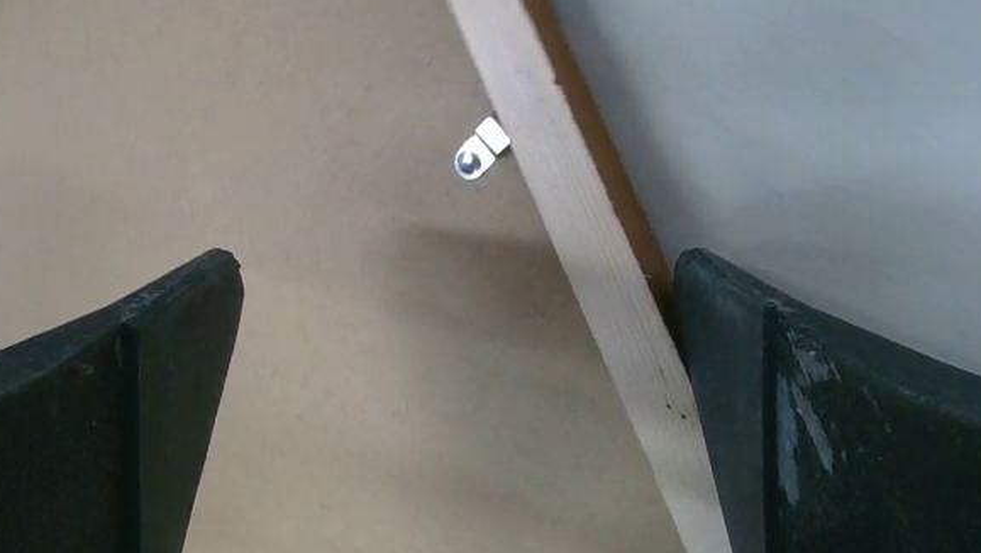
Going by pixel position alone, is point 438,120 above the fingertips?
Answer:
yes
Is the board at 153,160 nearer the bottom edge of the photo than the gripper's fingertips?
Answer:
no
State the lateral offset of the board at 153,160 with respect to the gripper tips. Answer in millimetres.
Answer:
left: 90
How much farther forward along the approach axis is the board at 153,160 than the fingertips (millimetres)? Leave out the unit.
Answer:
60
